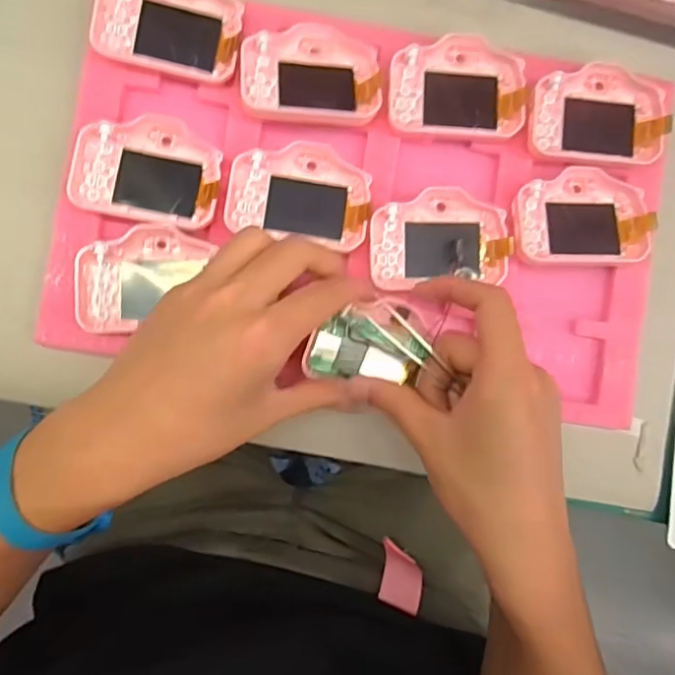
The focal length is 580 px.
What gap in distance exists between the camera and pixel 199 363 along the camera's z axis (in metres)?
0.268

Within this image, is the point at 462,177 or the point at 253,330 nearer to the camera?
the point at 253,330

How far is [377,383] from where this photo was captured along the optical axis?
12.94 inches

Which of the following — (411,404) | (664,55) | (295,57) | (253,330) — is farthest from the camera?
(664,55)

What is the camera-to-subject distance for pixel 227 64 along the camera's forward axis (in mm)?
357

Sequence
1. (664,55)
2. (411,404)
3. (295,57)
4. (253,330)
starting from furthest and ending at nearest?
(664,55)
(295,57)
(411,404)
(253,330)

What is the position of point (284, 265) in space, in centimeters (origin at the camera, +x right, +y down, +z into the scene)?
(-2.8, -3.8, 30.4)

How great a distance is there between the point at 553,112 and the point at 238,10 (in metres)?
0.204

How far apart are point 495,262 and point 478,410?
4.41 inches

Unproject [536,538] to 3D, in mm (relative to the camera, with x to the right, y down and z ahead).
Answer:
(101, 102, 294)

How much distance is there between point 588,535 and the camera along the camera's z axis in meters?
1.132

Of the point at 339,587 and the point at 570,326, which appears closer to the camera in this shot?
the point at 570,326

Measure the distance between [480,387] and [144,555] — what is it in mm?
320

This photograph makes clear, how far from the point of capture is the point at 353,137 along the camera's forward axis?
0.365 meters

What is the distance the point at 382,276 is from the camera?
357mm

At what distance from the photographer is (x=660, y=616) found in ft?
3.805

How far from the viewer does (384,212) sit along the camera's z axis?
35.0cm

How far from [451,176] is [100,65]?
0.737 feet

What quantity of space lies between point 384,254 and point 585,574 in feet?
3.517

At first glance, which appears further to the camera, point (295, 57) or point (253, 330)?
point (295, 57)

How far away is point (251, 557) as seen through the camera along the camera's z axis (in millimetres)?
461

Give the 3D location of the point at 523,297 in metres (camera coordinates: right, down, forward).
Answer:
(0.120, -0.026, 0.373)

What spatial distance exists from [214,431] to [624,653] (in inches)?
47.58
